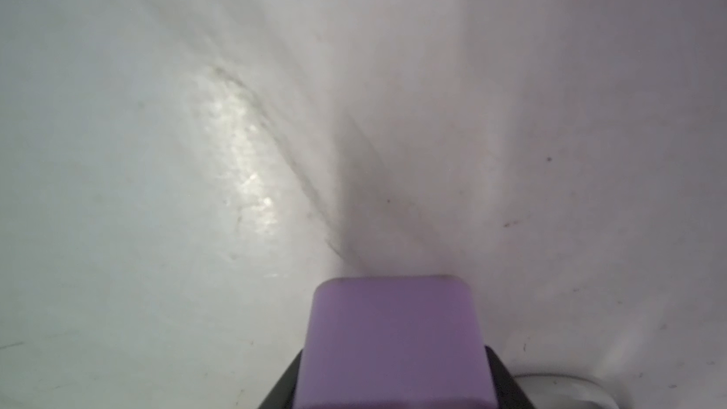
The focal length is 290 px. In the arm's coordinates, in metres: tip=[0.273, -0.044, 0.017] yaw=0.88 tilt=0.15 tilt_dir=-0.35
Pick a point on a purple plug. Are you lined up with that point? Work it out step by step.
Purple plug: at (388, 328)
Spot straight below the gripper: (399, 347)
Gap right in the image ≈ -0.004 m
Gap up in the image ≈ 0.028 m
Image right, in the arm's axes = (cos(yaw), sin(yaw)) = (cos(0.88), sin(0.88)) = (0.637, 0.771)
Image up, in the arm's axes = (-sin(yaw), cos(yaw)) = (-0.771, 0.637)
Move = gap right * image right + gap up * image up = -0.004 * (0.637, 0.771) + 0.028 * (-0.771, 0.637) = (-0.024, 0.015) m
New position = tip + move = (0.273, -0.044) + (-0.024, 0.015) = (0.249, -0.029) m
Distance to move = sqrt((-0.024)^2 + 0.015^2) = 0.028 m
Lined up (within 0.02 m)? 0.028 >= 0.02, so no
